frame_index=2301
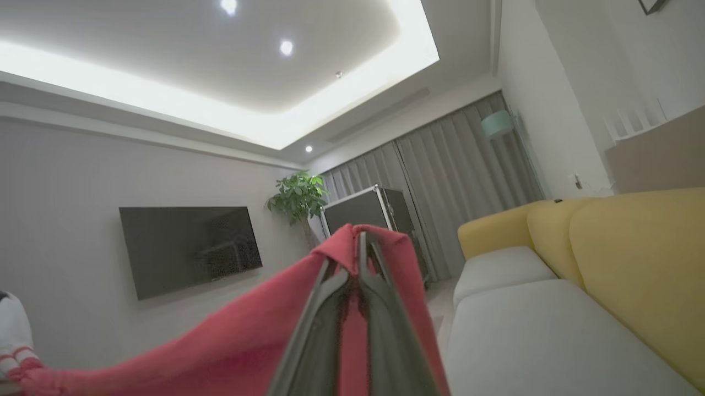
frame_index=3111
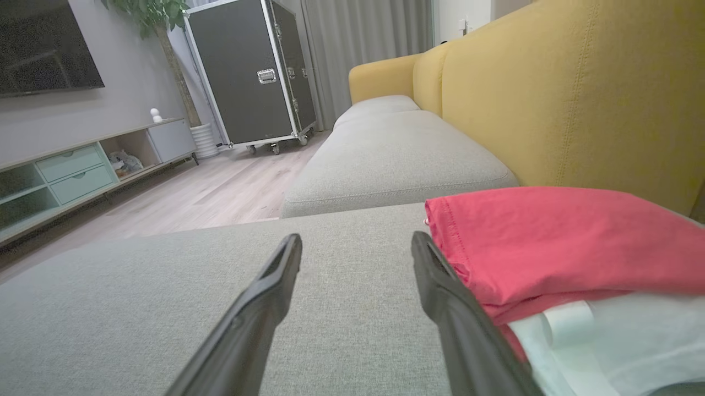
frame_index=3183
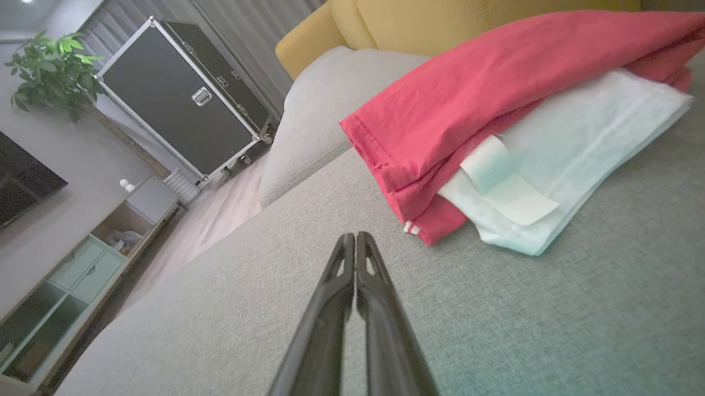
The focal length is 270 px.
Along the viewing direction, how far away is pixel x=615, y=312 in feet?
0.4 ft.
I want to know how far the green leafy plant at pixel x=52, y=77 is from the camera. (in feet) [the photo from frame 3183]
7.3 ft.
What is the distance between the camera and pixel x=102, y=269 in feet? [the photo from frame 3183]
6.2 ft.
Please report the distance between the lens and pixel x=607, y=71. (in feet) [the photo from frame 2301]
4.4 ft.
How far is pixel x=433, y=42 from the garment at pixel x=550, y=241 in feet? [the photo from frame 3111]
12.1 ft.
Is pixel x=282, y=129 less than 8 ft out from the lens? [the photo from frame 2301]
No.
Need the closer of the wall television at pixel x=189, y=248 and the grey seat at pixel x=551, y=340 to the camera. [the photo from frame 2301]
The grey seat.
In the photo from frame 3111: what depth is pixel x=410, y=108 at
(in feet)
5.5 ft.
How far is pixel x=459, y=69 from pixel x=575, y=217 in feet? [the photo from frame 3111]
3.6 ft.
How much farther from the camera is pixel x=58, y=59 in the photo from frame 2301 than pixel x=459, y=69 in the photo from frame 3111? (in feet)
2.1 ft.
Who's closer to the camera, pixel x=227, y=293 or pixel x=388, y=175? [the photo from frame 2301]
Pixel x=227, y=293.
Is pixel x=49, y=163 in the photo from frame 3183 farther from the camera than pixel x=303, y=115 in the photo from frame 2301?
No.
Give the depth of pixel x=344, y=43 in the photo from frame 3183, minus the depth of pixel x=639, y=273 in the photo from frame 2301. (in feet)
5.6 ft.
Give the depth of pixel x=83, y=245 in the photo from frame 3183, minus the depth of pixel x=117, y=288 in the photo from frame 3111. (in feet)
5.0 ft.
